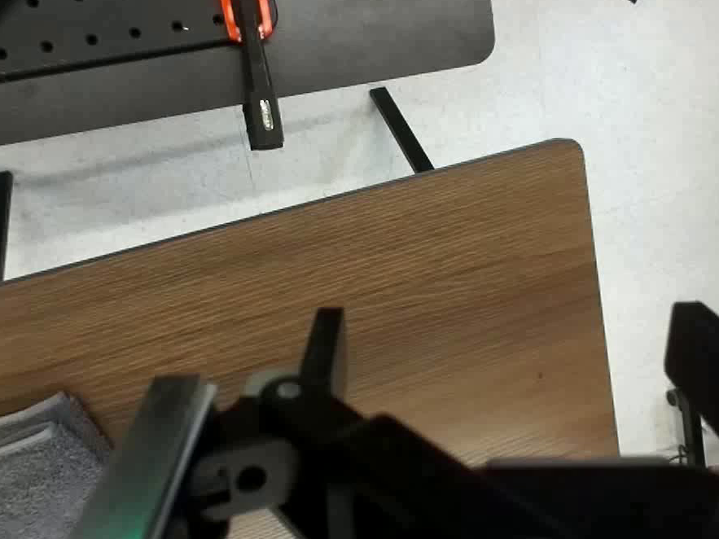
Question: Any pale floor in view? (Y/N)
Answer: Y

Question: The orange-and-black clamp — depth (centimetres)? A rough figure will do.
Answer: Approx. 39cm

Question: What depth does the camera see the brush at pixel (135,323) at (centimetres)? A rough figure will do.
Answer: Not in view

